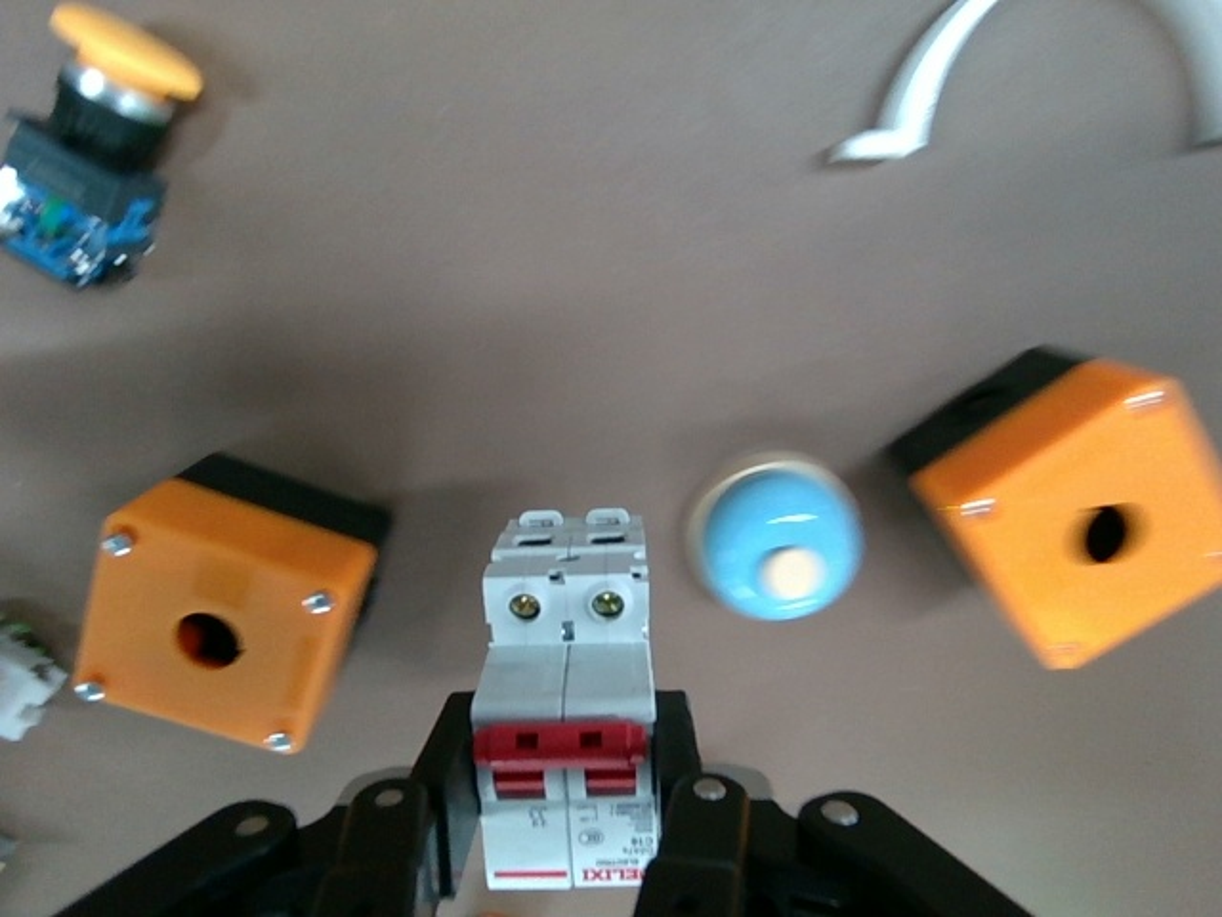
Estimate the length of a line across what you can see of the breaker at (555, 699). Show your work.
Actual size: about 3.6 cm
Edge pixels: (471, 703), (654, 695)
Apparent size = sqrt((654 - 471)^2 + (703 - 695)^2) = 183 px
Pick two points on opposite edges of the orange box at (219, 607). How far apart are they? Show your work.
Actual size: about 9.3 cm
Edge pixels: (182, 723), (264, 471)
Apparent size = sqrt((264 - 182)^2 + (723 - 471)^2) = 265 px
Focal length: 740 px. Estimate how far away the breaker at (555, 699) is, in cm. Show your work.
Distance from the camera = focal length * actual size / apparent size = 740 * 3.6 / 183 = 14.6 cm
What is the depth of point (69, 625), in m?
0.312
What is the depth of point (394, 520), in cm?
29.8
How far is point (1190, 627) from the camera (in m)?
0.321
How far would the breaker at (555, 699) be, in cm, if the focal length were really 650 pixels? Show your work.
Distance from the camera = focal length * actual size / apparent size = 650 * 3.6 / 183 = 12.8 cm
